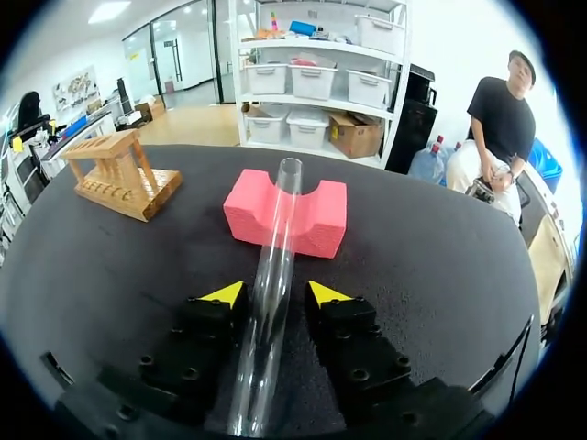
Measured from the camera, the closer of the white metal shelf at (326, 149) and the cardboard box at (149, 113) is the white metal shelf.
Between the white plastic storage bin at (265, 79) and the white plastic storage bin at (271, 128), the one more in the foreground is the white plastic storage bin at (265, 79).
